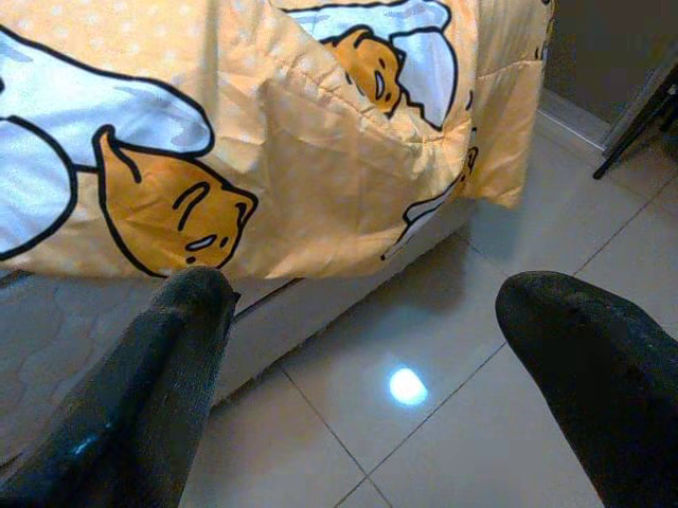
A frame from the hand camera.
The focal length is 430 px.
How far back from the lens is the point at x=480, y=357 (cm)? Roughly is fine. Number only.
85
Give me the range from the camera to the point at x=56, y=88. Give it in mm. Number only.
332
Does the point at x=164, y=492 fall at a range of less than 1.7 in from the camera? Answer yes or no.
no
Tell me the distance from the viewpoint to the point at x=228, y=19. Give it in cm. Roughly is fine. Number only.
37
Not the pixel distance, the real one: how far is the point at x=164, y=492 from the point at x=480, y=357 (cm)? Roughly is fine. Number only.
86
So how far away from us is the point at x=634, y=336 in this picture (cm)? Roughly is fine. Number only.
7
